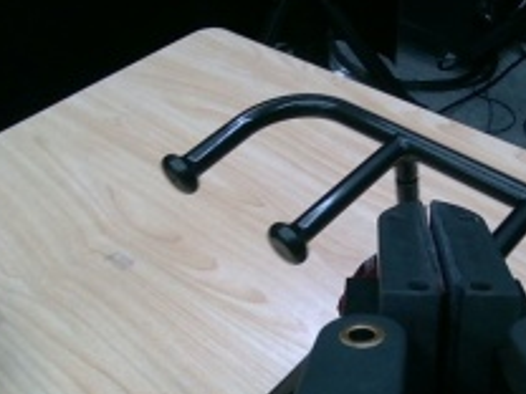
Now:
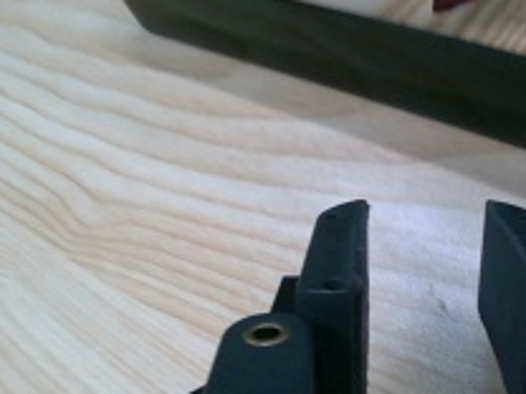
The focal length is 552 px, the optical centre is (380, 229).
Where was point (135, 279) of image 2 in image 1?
out of view
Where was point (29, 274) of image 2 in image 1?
out of view
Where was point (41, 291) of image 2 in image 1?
out of view
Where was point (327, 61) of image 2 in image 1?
out of view
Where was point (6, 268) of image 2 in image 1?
out of view
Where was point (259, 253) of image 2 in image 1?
out of view
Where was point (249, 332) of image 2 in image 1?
on the gripper
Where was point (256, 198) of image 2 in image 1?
out of view
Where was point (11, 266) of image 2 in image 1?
out of view
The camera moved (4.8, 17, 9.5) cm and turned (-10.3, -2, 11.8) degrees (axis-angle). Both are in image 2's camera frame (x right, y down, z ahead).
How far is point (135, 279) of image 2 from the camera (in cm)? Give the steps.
Same point in image 1: out of view, so can't triangulate
Depth by eye ≈ 14.6 cm
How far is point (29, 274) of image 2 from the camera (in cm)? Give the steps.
Same point in image 1: out of view, so can't triangulate
Depth by eye ≈ 15.5 cm
